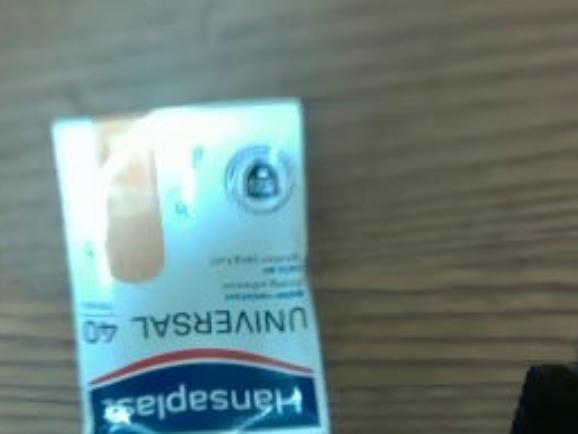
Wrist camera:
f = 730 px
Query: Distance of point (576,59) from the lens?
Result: 278 mm.
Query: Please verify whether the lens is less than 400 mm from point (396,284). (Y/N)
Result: Y.
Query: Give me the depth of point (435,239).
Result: 280 mm.
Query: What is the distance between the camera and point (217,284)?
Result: 236 mm.
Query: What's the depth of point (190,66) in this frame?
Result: 263 mm.
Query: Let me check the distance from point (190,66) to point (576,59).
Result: 139 mm.
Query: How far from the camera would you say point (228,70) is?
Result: 265 mm.
